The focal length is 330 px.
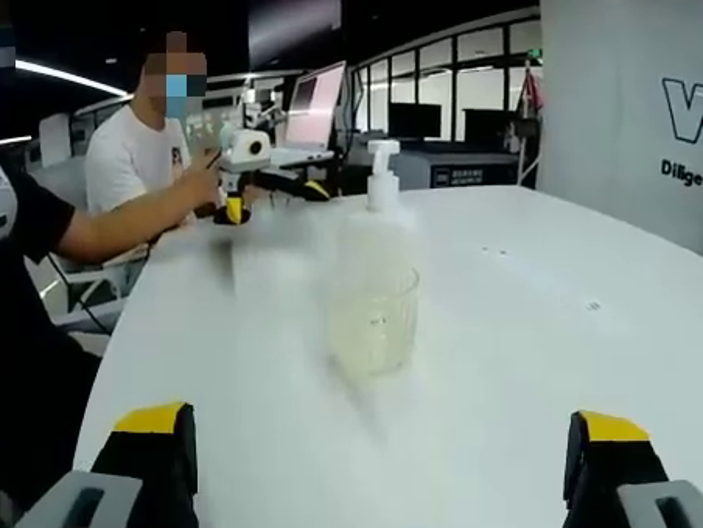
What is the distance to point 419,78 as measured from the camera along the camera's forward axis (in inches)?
163.50

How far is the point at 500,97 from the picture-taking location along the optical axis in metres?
3.094

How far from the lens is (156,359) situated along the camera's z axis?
28.1 cm

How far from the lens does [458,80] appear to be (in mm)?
3569

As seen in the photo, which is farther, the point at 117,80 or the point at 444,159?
the point at 117,80

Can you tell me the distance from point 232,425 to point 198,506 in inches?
2.96

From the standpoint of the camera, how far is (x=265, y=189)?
0.550 m

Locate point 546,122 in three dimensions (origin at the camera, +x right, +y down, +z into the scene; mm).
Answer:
(1573, -1159, 2138)

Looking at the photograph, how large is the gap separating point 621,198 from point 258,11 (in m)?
2.529

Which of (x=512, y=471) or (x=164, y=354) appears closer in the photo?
(x=512, y=471)

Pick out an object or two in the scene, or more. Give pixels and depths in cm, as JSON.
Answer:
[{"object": "bottle", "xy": [380, 193], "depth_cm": 31.1}, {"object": "cup", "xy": [372, 320], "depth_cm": 24.9}]

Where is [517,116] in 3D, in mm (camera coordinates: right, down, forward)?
(1360, -1233, 2266)

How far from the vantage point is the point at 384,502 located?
16.1 cm

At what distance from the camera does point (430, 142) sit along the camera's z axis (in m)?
2.734

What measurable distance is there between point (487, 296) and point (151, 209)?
58.0 centimetres

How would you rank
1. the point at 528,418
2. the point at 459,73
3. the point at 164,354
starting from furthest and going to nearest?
the point at 459,73, the point at 164,354, the point at 528,418

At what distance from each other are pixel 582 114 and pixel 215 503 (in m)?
2.823

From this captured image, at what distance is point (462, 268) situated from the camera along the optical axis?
1.524 ft
